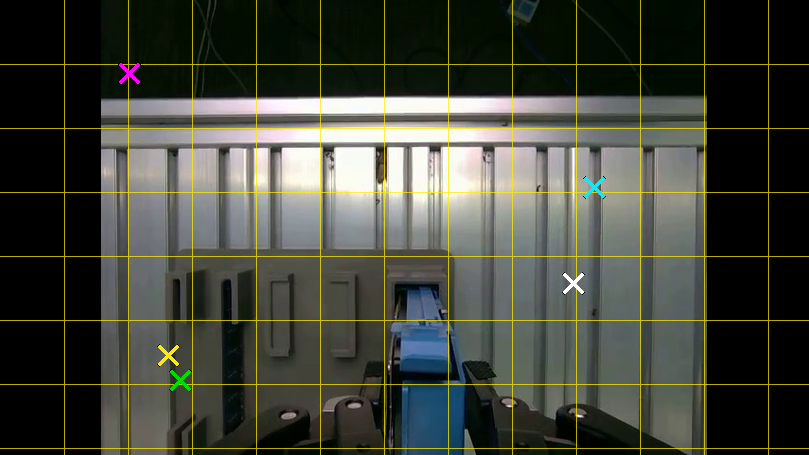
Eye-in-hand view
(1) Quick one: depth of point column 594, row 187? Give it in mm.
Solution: 283mm
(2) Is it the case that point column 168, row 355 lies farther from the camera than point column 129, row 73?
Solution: no
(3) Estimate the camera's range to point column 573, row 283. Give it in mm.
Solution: 282mm
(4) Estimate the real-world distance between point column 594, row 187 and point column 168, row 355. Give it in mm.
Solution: 351mm
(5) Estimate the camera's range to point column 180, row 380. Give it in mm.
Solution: 282mm
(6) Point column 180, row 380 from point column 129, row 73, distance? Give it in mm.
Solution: 1243mm
